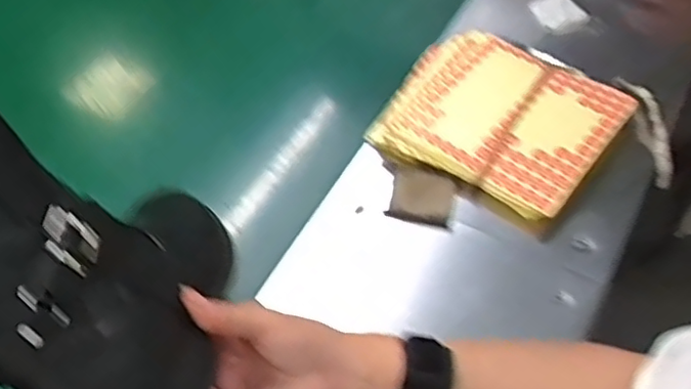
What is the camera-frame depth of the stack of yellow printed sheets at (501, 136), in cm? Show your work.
Edges: (406, 75), (595, 163)
Real size parallel to the image plane ≈ 19.9 cm
Size in the image = √((595 - 406)² + (163 - 75)²) = 208 px
Focal length ≈ 640 px
Depth = focal length × real size / size in the image = 640 × 19.9 / 208 = 61.2 cm
